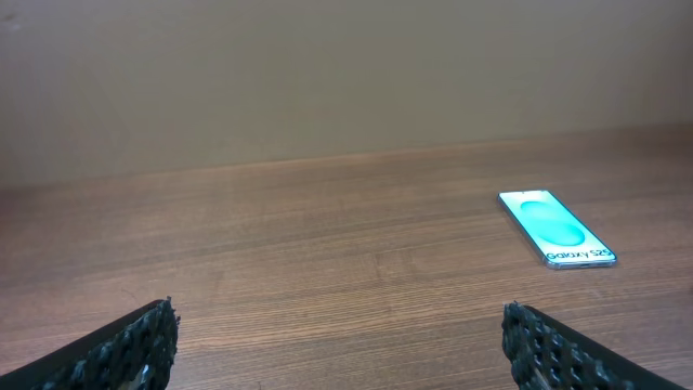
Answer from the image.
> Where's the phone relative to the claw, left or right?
right
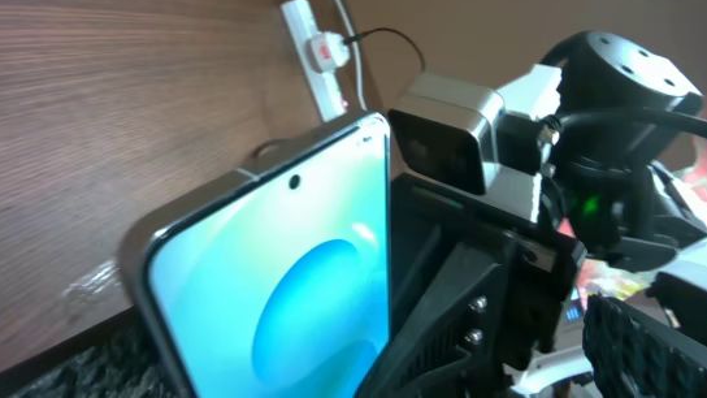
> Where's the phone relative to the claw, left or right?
left
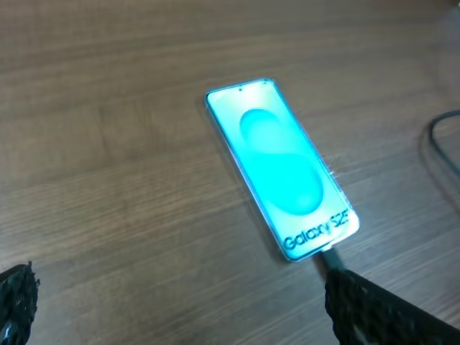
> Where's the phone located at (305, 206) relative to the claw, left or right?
right
